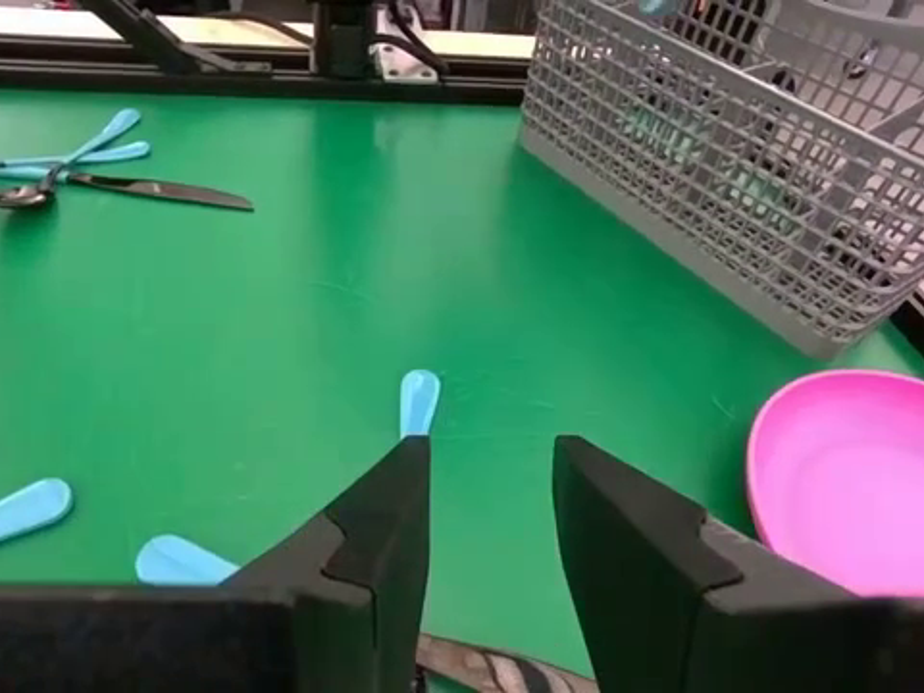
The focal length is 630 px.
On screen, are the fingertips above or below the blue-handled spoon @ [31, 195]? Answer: Below.
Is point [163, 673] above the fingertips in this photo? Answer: No.
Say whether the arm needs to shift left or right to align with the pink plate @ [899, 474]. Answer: Right.
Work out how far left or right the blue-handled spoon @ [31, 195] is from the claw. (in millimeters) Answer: Left: 275 mm.
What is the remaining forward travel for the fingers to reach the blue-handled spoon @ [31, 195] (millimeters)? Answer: 319 mm.
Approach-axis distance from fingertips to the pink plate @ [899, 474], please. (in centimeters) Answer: 19 cm.
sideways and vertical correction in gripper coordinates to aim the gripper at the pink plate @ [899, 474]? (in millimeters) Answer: Right: 236 mm, down: 121 mm.
